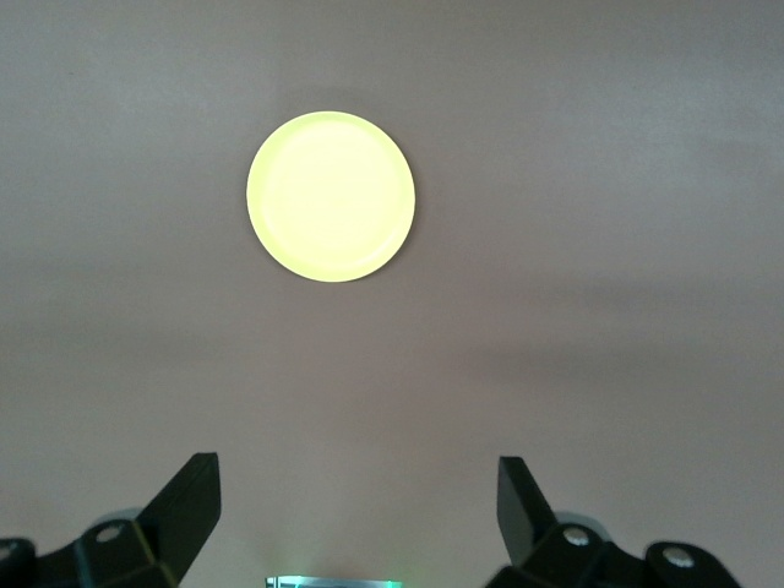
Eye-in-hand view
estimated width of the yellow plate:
0.185 m
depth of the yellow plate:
0.531 m
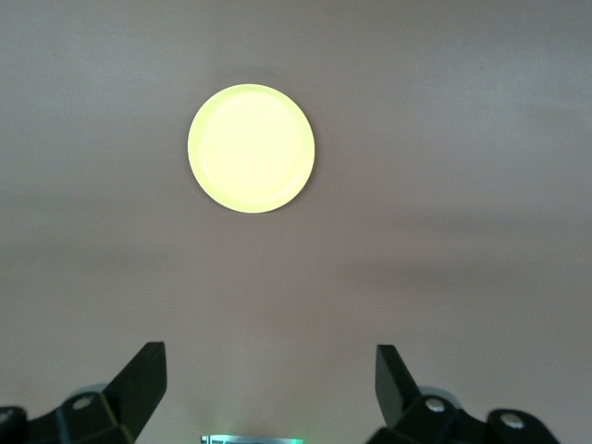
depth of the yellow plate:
0.533 m
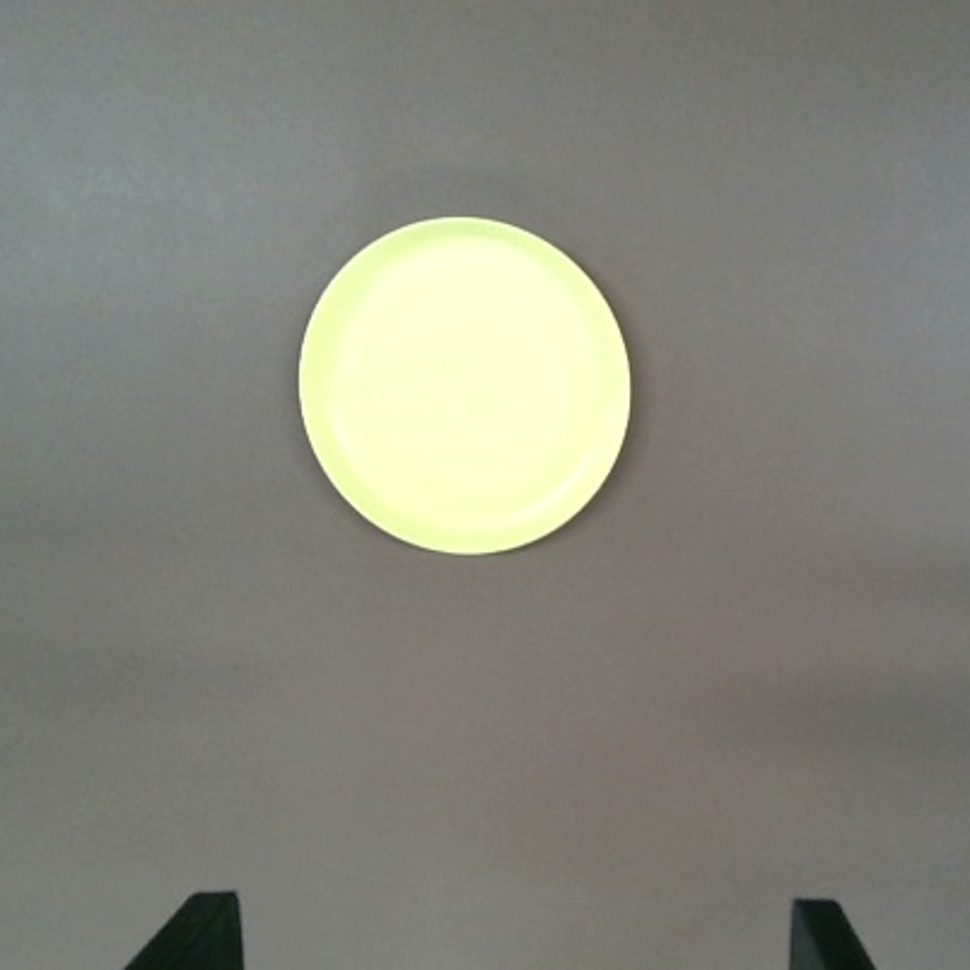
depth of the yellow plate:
0.532 m
